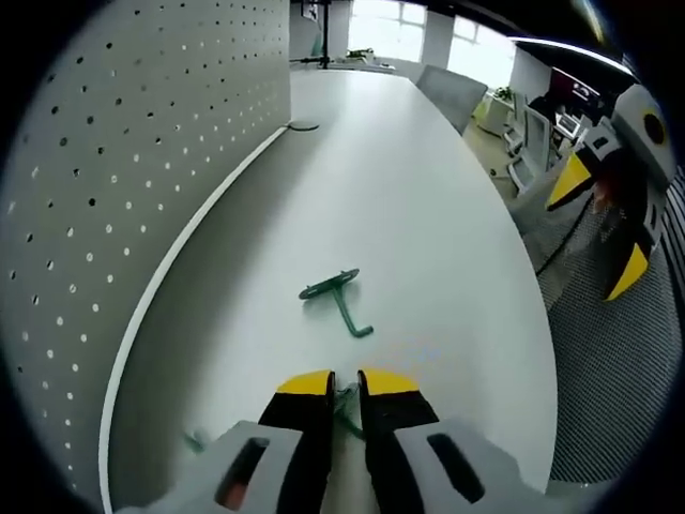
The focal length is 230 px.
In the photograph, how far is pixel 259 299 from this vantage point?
155mm

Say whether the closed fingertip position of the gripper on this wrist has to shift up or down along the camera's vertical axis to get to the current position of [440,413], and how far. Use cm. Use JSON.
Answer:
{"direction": "down", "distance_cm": 4.5}

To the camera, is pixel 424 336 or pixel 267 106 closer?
pixel 424 336

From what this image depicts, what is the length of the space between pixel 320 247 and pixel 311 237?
0.048ft

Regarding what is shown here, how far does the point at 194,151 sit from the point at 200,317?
0.508 ft

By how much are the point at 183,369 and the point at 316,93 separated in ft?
2.50

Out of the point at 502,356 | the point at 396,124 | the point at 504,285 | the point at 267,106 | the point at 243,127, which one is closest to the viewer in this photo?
the point at 502,356

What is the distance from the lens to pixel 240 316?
0.478ft

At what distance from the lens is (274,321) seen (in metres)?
0.15

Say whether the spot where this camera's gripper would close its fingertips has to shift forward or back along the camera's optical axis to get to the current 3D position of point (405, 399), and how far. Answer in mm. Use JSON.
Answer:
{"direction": "back", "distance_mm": 53}

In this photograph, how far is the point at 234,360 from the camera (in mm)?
127

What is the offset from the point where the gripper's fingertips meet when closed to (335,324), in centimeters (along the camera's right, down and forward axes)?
(-0.3, -1.0, 2.3)

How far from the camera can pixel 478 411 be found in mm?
110

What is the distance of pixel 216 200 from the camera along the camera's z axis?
0.22 meters

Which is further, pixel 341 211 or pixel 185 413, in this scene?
pixel 341 211

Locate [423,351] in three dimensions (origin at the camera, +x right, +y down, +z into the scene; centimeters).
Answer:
(5.3, 5.9, 13.8)

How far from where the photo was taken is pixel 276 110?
29.7 centimetres

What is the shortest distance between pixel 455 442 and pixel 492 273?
0.18 meters

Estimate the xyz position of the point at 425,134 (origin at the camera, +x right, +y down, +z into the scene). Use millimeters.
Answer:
(160, -256, 375)

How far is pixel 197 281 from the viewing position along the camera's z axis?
16.0cm

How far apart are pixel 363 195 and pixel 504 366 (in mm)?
210

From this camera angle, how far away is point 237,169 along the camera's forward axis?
257 mm

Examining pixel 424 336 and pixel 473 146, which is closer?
pixel 424 336

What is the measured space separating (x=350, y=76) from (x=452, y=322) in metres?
1.32

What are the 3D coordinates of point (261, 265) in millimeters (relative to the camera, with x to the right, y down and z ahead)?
(-66, 1, 173)

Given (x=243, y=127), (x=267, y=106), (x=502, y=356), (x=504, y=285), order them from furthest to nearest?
(x=267, y=106)
(x=243, y=127)
(x=504, y=285)
(x=502, y=356)

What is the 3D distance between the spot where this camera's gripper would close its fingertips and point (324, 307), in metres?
0.04
